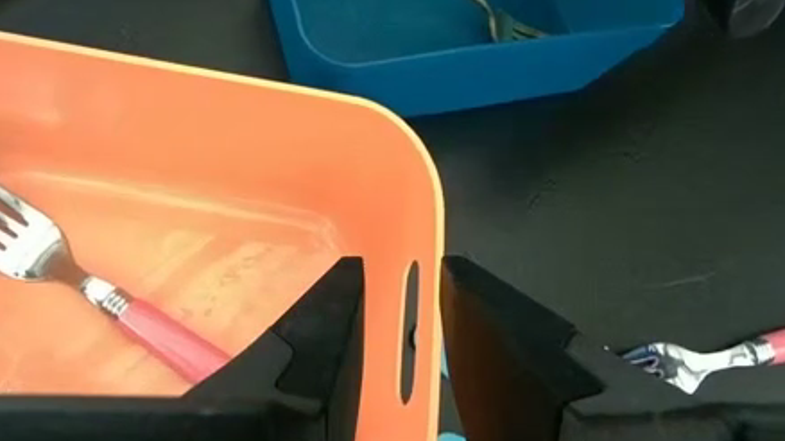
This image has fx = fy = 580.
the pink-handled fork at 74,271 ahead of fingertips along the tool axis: 10.8 cm
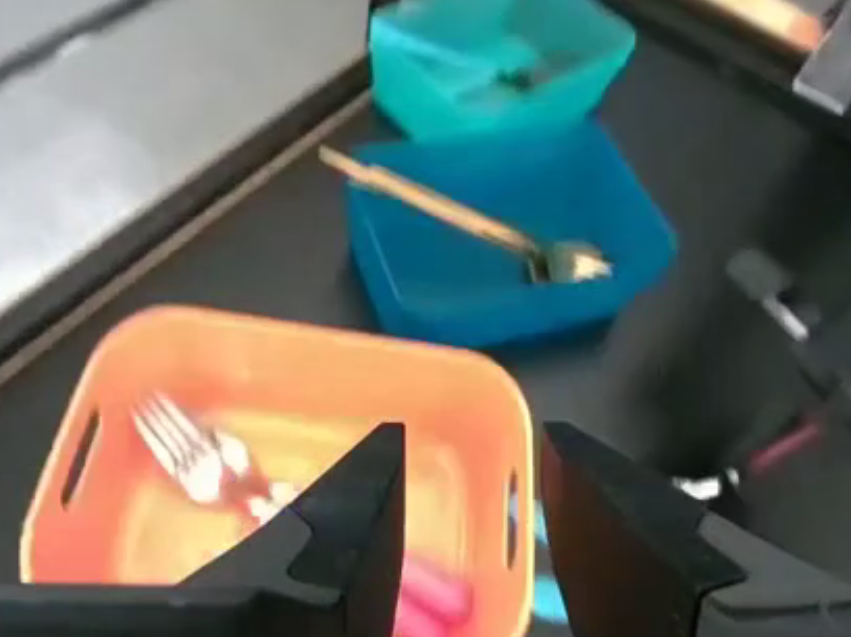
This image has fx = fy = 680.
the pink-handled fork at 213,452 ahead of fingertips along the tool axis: 21.2 cm
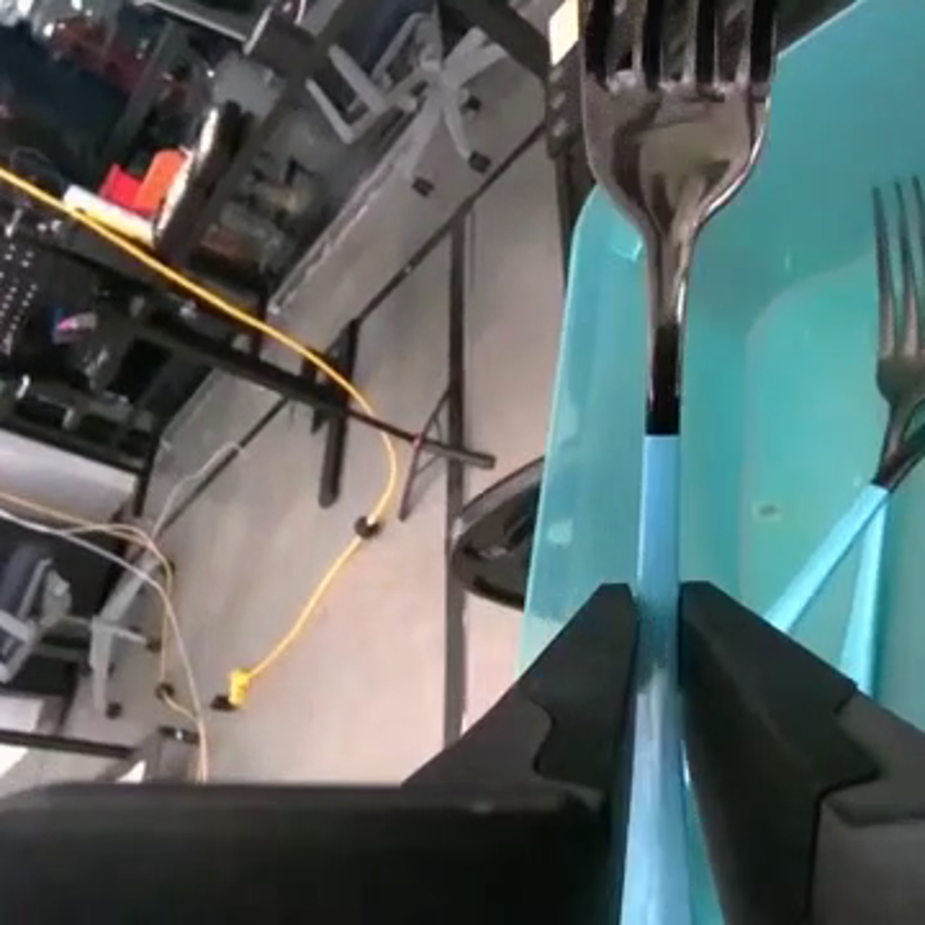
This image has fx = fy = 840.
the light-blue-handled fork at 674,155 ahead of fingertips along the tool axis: 1.2 cm
